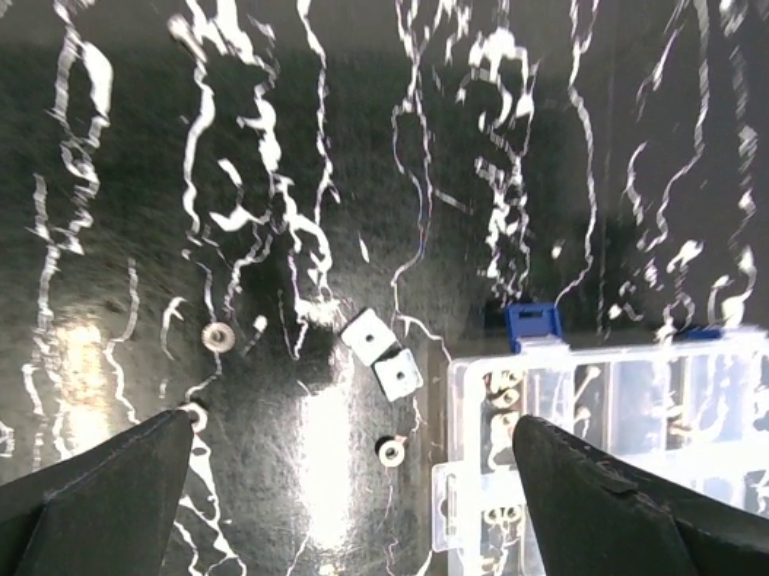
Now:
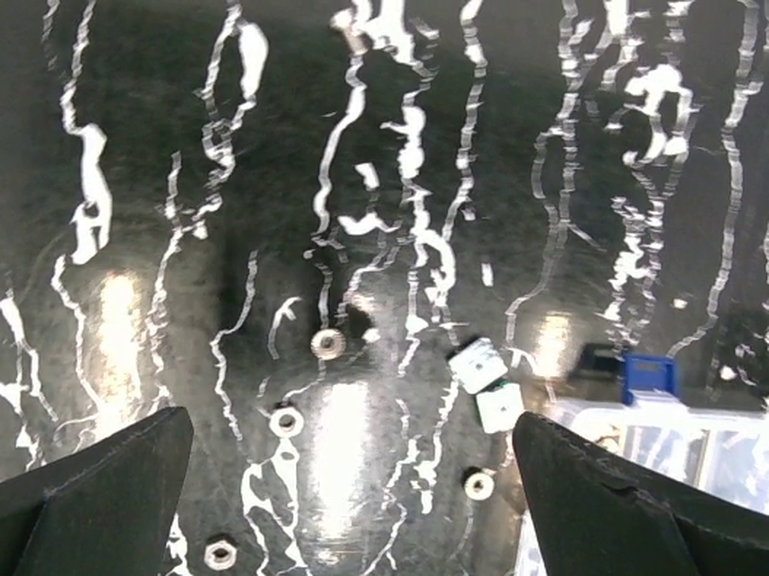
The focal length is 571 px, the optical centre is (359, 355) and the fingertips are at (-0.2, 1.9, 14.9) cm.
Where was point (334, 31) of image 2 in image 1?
[175, 39]
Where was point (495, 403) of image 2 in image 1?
[392, 370]
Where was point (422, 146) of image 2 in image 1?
[278, 139]
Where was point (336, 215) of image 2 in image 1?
[207, 213]
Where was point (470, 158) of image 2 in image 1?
[326, 144]
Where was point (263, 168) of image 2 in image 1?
[127, 178]
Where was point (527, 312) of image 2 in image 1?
[410, 280]
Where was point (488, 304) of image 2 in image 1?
[369, 278]
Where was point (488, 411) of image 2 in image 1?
[387, 380]
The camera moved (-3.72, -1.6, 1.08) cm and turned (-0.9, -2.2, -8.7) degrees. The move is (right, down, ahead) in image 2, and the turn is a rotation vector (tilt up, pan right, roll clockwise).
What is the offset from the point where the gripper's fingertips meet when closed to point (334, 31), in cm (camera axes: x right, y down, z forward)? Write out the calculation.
Same point in image 1: (175, 39)
Lens distortion: small
With the camera's turn undone = (175, 39) rotated by (0.9, 2.2, 8.7) degrees = (248, 8)
Shift in x = 248 - 334 = -86 px
Pixels from centre = 248 - 359 = -111 px
Depth = (focal length · move right - pixels from centre · move ahead) / shift = (571 · (-3.72) - (-111) · 1.08) / (-86) = (-2124.12 - (-119.88)) / (-86) = -2004.24 / (-86) = 23.3 cm
Right of the camera ≈ -1.0 cm
Down from the camera ≈ -13.4 cm
From the fingertips = (right, down, depth) - fingertips = (-1.0, -13.4, 23.3) - (-0.2, 1.9, 14.9) = (-0.8, -15.3, 8.4) cm
Is that point where the fingertips would close? no
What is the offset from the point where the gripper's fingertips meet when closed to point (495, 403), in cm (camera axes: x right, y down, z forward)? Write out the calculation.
Same point in image 1: (392, 370)
Lens distortion: small
With the camera's turn undone = (392, 370) rotated by (0.9, 2.2, 8.7) degrees = (412, 368)
Shift in x = 412 - 495 = -83 px
Pixels from centre = 412 - 359 = 53 px
Depth = (focal length · move right - pixels from centre · move ahead) / shift = (571 · (-3.72) - 53 · 1.08) / (-83) = (-2124.12 - 57.24) / (-83) = -2181.36 / (-83) = 26.3 cm
Right of the camera = (x - centre x) · depth / focal length = (495 - 359) · 26.3 / 571 = 6.3 cm
Down from the camera = (y - centre y) · depth / focal length = (403 - 355) · 26.3 / 571 = 2.2 cm
From the fingertips = (right, down, depth) - fingertips = (6.3, 2.2, 26.3) - (-0.2, 1.9, 14.9) = (6.5, 0.3, 11.4) cm
Is that point where the fingertips would close? no
